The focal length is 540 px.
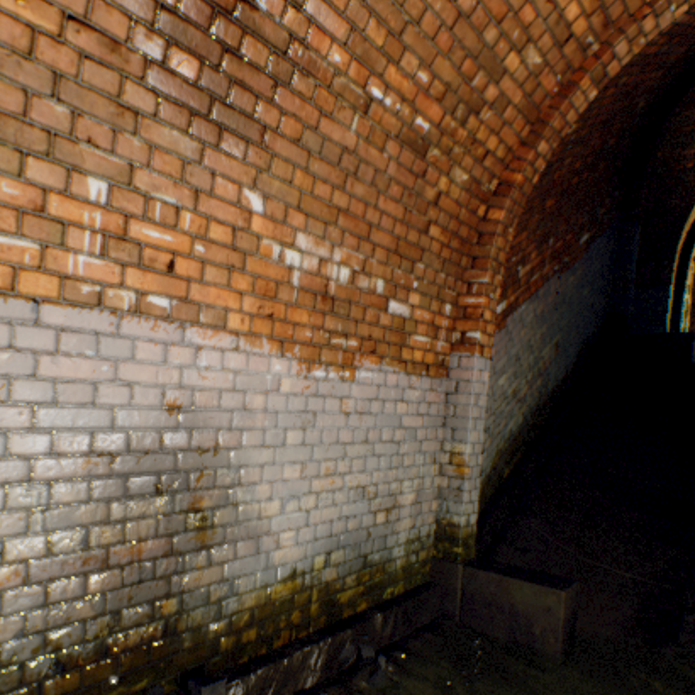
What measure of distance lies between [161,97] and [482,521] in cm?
407

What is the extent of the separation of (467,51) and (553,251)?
130 inches

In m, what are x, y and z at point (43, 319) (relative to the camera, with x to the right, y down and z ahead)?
(-1.06, -0.09, 1.80)

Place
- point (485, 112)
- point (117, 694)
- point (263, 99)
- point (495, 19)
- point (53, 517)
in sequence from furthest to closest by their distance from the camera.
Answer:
point (485, 112)
point (495, 19)
point (263, 99)
point (117, 694)
point (53, 517)

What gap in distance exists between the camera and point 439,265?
13.3ft

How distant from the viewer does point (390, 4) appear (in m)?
2.84

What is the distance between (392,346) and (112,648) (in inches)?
94.8

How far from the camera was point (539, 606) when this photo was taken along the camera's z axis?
144 inches

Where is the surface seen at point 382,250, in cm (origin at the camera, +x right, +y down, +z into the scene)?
(19, -56, 346)

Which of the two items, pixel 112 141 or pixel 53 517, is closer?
pixel 53 517

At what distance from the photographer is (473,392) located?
4185 mm

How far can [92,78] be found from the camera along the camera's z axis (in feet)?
6.30

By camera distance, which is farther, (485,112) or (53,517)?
(485,112)

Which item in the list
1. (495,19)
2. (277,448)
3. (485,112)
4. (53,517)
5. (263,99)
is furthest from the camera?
(485,112)

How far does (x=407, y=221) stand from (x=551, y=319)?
3.32 metres

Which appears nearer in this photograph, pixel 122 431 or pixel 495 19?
pixel 122 431

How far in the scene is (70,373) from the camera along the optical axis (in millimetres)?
1869

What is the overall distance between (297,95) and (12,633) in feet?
8.31

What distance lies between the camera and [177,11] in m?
2.12

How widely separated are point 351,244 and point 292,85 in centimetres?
89

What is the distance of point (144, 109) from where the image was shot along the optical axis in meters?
2.09

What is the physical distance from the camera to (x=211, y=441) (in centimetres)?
240

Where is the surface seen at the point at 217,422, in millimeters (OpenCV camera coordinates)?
(-607, 358, 2436)
